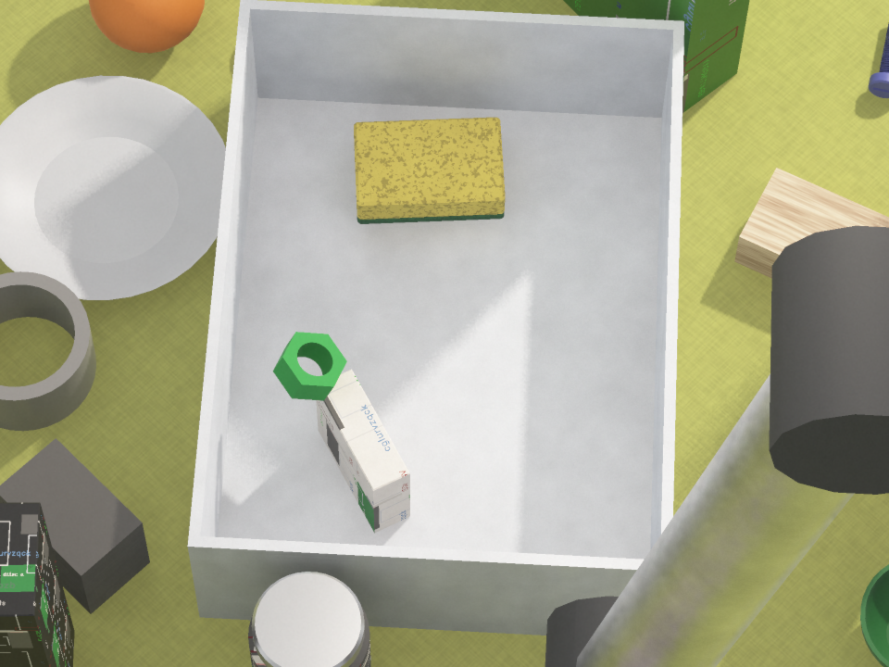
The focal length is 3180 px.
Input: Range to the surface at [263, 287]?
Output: approx. 2.18 m
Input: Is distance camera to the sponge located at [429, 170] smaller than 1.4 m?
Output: nope
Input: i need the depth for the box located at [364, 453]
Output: approx. 2.05 m
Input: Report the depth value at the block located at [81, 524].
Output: approx. 2.04 m
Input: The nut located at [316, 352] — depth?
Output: approx. 2.07 m
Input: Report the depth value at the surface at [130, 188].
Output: approx. 2.22 m
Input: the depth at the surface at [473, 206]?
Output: approx. 2.19 m
